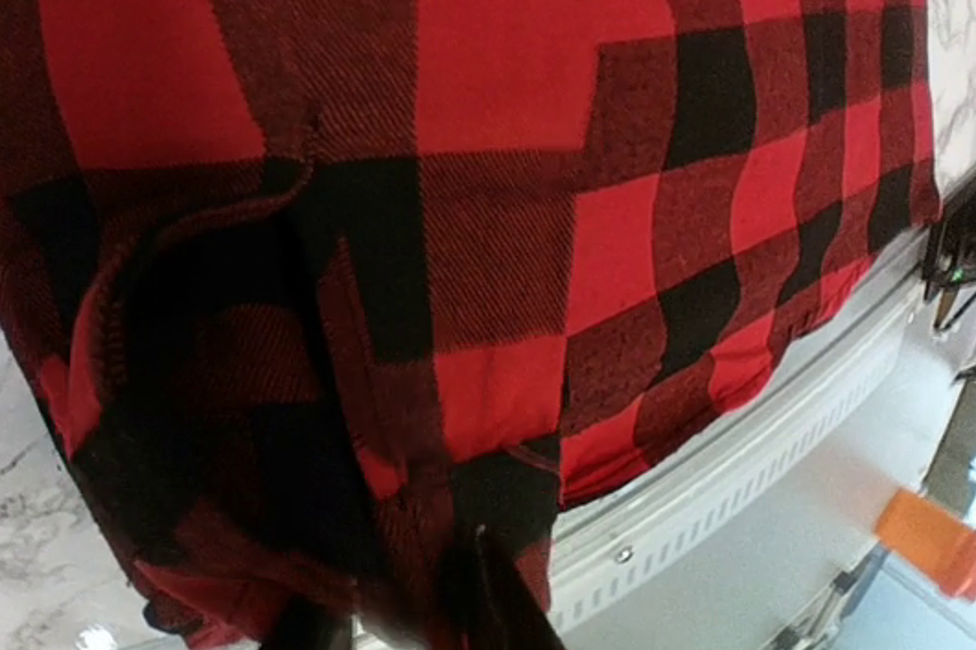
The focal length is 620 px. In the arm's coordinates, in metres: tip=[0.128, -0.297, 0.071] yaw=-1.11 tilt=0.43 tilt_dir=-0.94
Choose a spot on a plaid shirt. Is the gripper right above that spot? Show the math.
Plaid shirt: pixel (417, 146)
Where the gripper would land: (303, 381)
Offset right in the picture ≈ 0.023 m
Offset up in the picture ≈ 0.058 m
Picture right, in the arm's axes = (cos(yaw), sin(yaw)) = (cos(-1.11), sin(-1.11)) = (0.445, -0.896)
Picture up, in the arm's axes = (-sin(yaw), cos(yaw)) = (0.896, 0.445)
Move = offset right × picture right + offset up × picture up = 0.023 × (0.445, -0.896) + 0.058 × (0.896, 0.445) = (0.062, 0.005) m
Target = tip + move = (0.128, -0.297) + (0.062, 0.005) = (0.190, -0.292) m
Length of the move = √(0.062² + 0.005²) = 0.062 m
Lined up (within 0.02 m)? 0.062 ≥ 0.02, so no
